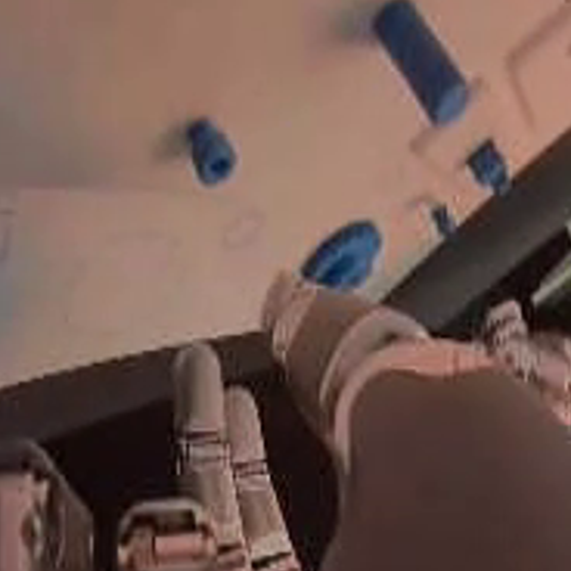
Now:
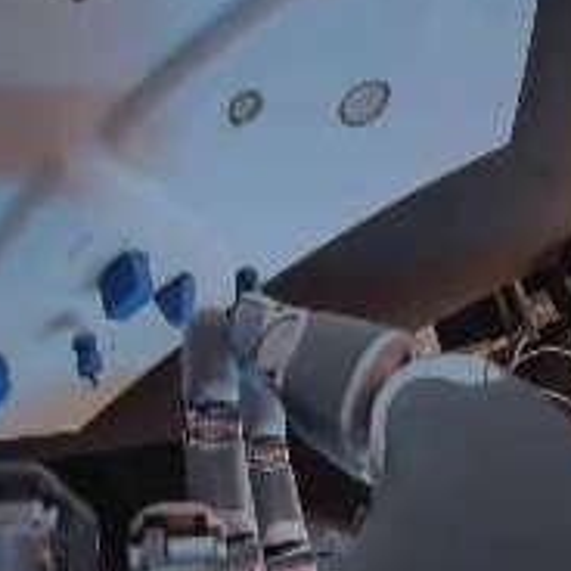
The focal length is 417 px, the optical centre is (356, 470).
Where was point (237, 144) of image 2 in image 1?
[565, 66]
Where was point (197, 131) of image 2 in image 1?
[552, 59]
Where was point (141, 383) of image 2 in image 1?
[424, 262]
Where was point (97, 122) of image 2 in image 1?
[514, 53]
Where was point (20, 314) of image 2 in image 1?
[410, 189]
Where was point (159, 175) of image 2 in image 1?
[525, 86]
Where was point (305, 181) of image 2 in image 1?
out of view
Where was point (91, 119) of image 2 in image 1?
[513, 51]
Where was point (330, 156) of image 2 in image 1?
out of view
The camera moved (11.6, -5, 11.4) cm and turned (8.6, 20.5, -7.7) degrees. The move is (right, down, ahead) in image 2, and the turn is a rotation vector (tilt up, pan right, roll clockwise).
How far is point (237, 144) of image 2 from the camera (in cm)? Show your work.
In image 1: (565, 66)
Lens distortion: too large to triangulate
Depth by eye ≈ 13.7 cm
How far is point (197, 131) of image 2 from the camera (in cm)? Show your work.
In image 1: (552, 59)
Lens distortion: too large to triangulate
Depth by eye ≈ 12.2 cm
